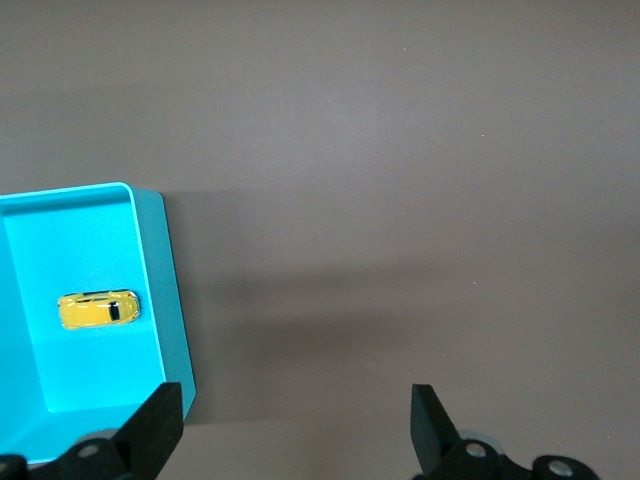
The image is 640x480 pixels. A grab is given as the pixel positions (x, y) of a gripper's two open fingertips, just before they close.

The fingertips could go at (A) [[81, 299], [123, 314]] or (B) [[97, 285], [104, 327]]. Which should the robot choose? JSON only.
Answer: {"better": "B", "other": "too_narrow"}

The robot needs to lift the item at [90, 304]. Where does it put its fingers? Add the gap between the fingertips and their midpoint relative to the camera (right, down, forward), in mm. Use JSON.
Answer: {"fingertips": [[99, 285], [104, 327]], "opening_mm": 59, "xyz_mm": [-297, 84, 518]}

